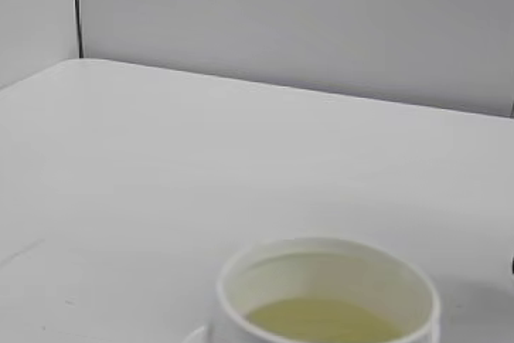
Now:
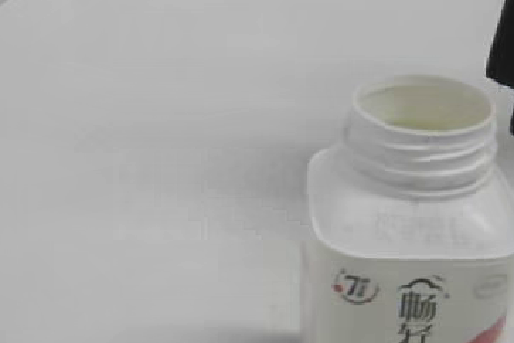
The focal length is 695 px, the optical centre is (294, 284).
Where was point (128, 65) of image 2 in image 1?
[83, 179]
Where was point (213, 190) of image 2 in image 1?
[132, 336]
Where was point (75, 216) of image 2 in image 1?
out of view
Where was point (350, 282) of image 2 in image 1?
out of view
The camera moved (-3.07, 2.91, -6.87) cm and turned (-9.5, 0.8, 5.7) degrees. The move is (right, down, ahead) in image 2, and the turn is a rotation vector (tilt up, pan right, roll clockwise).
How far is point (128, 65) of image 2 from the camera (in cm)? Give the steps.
Same point in image 1: (83, 179)
Lens distortion: small
Without the rotation = (83, 179) rotated by (9.5, -0.8, -5.7) degrees = (48, 80)
Parallax in x = 48 - 128 = -80 px
Pixels from centre = 48 - 294 = -246 px
Depth = (focal length * move right - pixels from centre * move ahead) / parallax = (695 * (-3.07) - (-246) * (-6.87)) / (-80) = (-2133.65 - 1690.02) / (-80) = -3823.67 / (-80) = 47.8 cm
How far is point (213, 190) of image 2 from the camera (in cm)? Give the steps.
Same point in image 1: (132, 336)
Lens distortion: small
Without the rotation = (132, 336) rotated by (9.5, -0.8, -5.7) degrees = (122, 237)
Parallax in x = 122 - 213 = -91 px
Pixels from centre = 122 - 294 = -172 px
Depth = (focal length * move right - pixels from centre * move ahead) / parallax = (695 * (-3.07) - (-172) * (-6.87)) / (-91) = (-2133.65 - 1181.64) / (-91) = -3315.29 / (-91) = 36.4 cm
